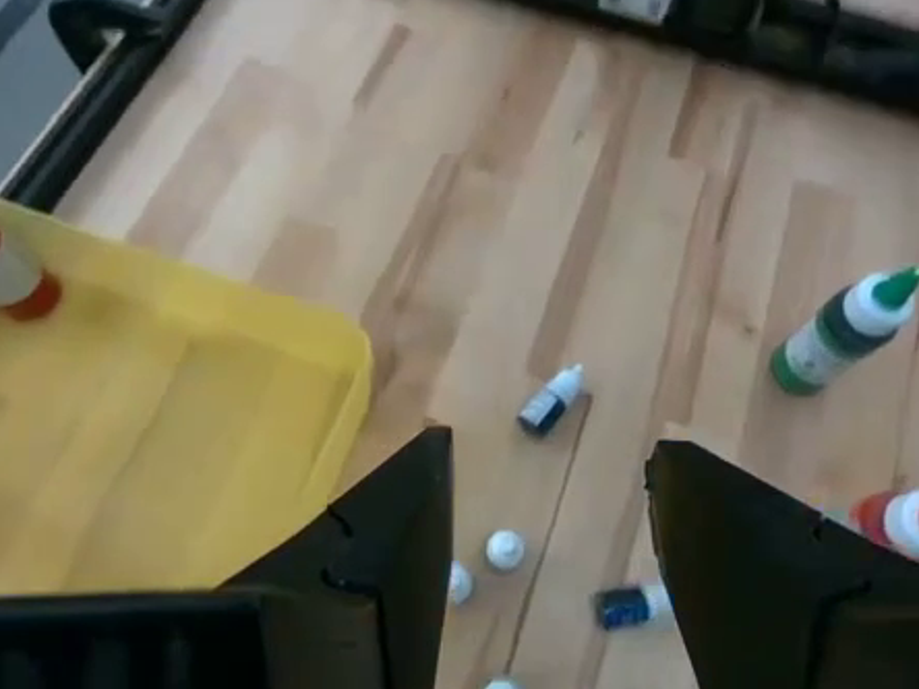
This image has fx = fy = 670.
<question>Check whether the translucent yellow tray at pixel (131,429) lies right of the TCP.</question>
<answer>no</answer>
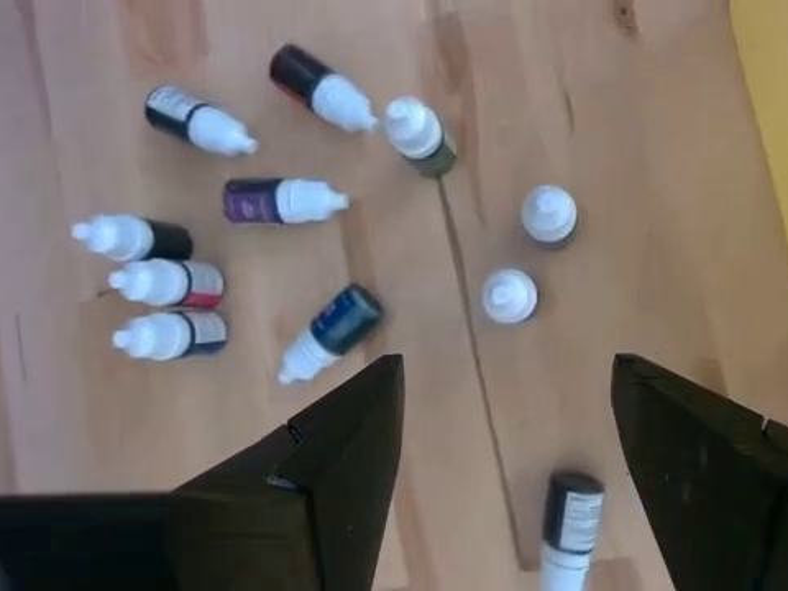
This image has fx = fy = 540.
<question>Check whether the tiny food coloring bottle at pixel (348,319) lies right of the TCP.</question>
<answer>no</answer>
